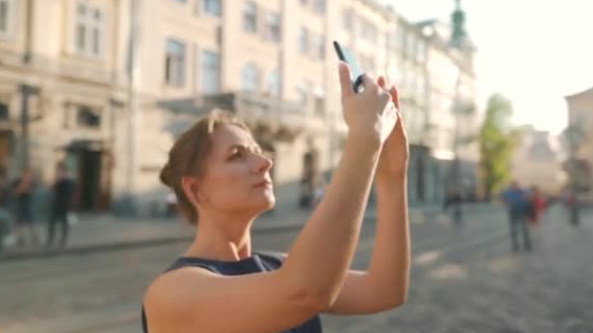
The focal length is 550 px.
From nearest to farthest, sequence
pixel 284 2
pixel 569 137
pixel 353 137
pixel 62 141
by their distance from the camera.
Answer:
pixel 353 137, pixel 569 137, pixel 62 141, pixel 284 2

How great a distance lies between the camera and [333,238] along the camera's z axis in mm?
732

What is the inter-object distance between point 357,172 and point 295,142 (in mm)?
20801

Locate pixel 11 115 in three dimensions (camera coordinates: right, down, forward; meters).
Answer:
(-6.94, -1.24, 13.16)

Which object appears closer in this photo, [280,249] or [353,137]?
[353,137]

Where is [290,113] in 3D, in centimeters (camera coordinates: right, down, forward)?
(-21, -196, 2016)

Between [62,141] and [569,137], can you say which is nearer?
[569,137]

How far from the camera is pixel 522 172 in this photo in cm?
1625

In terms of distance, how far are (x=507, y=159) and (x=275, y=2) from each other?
31.0 ft

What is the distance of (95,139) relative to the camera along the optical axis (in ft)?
49.9

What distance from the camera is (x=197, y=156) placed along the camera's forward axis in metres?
1.05

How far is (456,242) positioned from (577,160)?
294 cm

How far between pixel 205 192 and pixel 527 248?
10374 millimetres

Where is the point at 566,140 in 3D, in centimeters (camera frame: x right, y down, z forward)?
(464, -44, 943)

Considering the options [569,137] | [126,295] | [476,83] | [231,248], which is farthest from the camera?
[569,137]

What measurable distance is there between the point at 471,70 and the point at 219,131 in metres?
6.28

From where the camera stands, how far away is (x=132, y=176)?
16.0m

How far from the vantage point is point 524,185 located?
10601 mm

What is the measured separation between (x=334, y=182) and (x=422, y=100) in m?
7.43

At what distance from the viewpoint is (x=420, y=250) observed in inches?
374

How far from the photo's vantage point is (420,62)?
7148mm

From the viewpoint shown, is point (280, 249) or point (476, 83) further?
point (280, 249)

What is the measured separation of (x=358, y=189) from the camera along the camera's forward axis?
76 cm
